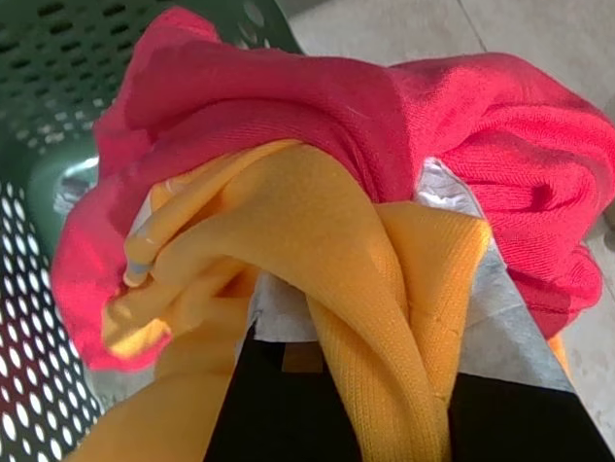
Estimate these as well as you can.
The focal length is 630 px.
Need the farther of pixel <578, 55> and pixel <24, 253> from the camera.
pixel <578, 55>
Let me check the distance from pixel <27, 227> to pixel <80, 81>.
roughly 16.7 centimetres
Find the distance between pixel <86, 96> and pixel <20, 105>.
roughly 6.2 centimetres
When you look at this picture and think about how far things are from the camera, which would you say is nearer, pixel <545, 54> or pixel <86, 96>?
pixel <86, 96>
Quick one: depth of pixel <27, 227>?
roughly 62.3 centimetres
Is pixel <20, 105> at less than 100 centimetres from the camera? Return a boolean.
true
